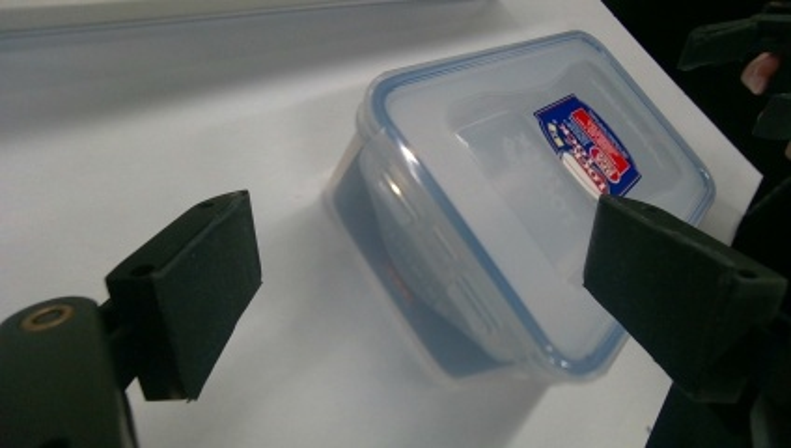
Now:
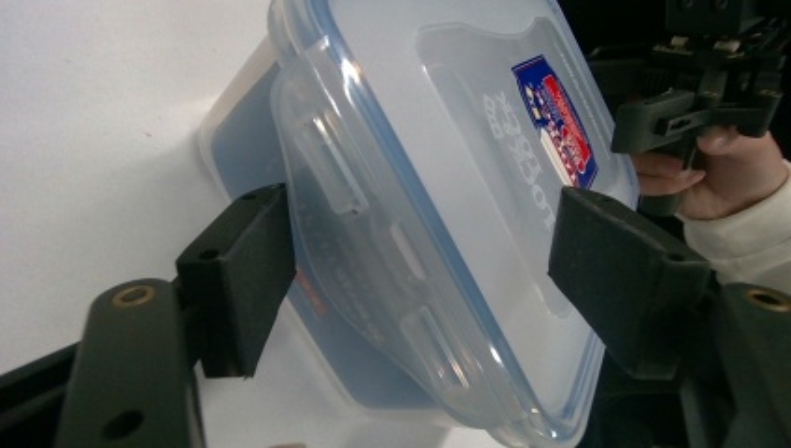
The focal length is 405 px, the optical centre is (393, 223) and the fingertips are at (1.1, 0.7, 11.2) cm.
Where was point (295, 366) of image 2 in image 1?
[397, 345]
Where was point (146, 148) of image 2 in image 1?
[296, 205]
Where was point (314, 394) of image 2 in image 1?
[414, 367]
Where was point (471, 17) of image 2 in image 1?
[495, 84]
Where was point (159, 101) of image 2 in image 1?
[302, 175]
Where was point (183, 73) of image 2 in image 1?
[314, 156]
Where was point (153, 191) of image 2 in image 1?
[302, 230]
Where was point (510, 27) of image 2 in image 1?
[536, 81]
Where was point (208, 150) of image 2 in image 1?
[331, 202]
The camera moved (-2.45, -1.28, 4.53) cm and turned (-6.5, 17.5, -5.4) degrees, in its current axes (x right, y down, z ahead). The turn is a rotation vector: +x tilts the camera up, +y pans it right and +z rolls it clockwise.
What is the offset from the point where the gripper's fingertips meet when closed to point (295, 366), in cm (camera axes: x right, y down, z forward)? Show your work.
Match in image 1: (397, 345)
Lens distortion: small
Corrected for the turn = (397, 345) rotated by (6.5, -17.5, 5.4) degrees = (262, 295)
Parallax in y = 295 - 366 = -71 px
Pixels from centre = 295 - 223 = 72 px
Depth = (focal length * move down - pixels from centre * move ahead) / parallax = (405 * (-1.28) - 72 * 4.53) / (-71) = (-518.4 - 326.16) / (-71) = -844.56 / (-71) = 11.9 cm
Right of the camera = (x - centre x) * depth / focal length = (295 - 393) * 11.9 / 405 = -2.9 cm
Down from the camera = (y - centre y) * depth / focal length = (366 - 223) * 11.9 / 405 = 4.2 cm
Offset = (right, down, depth) - fingertips = (-2.9, 4.2, 11.9) - (1.1, 0.7, 11.2) = (-4.0, 3.5, 0.7) cm
Is that point where the fingertips would close? no
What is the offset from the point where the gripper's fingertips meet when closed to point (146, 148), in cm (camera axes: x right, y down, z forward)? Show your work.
Match in image 1: (296, 205)
Lens distortion: small
Corrected for the turn = (296, 205) rotated by (6.5, -17.5, 5.4) degrees = (152, 136)
Parallax in y = 136 - 148 = -12 px
Pixels from centre = 136 - 223 = -87 px
Depth = (focal length * move down - pixels from centre * move ahead) / parallax = (405 * (-1.28) - (-87) * 4.53) / (-12) = (-518.4 - (-394.11)) / (-12) = -124.29 / (-12) = 10.4 cm
Right of the camera = (x - centre x) * depth / focal length = (146 - 393) * 10.4 / 405 = -6.3 cm
Down from the camera = (y - centre y) * depth / focal length = (148 - 223) * 10.4 / 405 = -1.9 cm
Offset = (right, down, depth) - fingertips = (-6.3, -1.9, 10.4) - (1.1, 0.7, 11.2) = (-7.4, -2.6, -0.8) cm
Is that point where the fingertips would close? no
